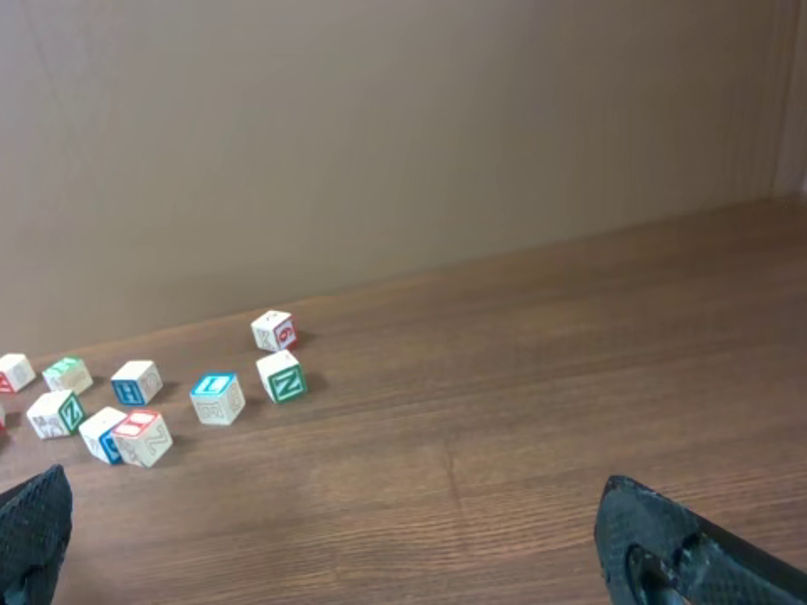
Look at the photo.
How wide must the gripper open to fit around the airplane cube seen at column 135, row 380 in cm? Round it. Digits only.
4
